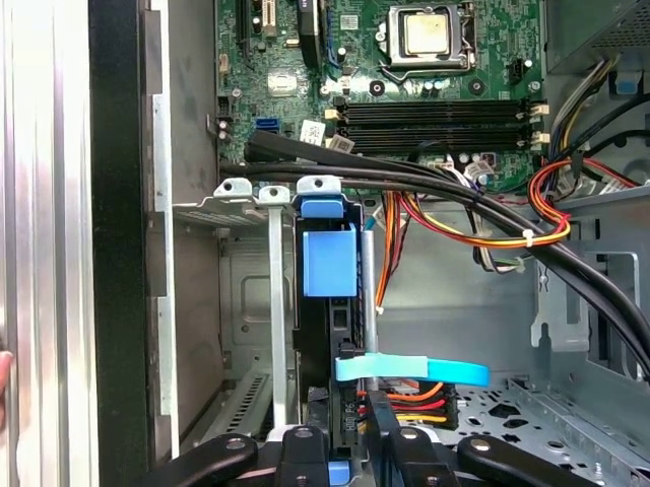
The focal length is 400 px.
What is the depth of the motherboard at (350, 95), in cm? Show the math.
Physical size ≈ 24.5 cm
Edge pixels: (217, 95), (542, 95)
Size in pixels = 542 − 217 = 325 px
Depth = focal length × physical size / size in pixels = 400 × 24.5 / 325 = 30.2 cm
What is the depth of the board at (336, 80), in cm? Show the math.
Physical size ≈ 24.5 cm
Edge pixels: (217, 80), (541, 80)
Size in pixels = 541 − 217 = 324 px
Depth = focal length × physical size / size in pixels = 400 × 24.5 / 324 = 30.2 cm
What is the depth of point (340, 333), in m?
0.16
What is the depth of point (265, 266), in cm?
31.3
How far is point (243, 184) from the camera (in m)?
0.16
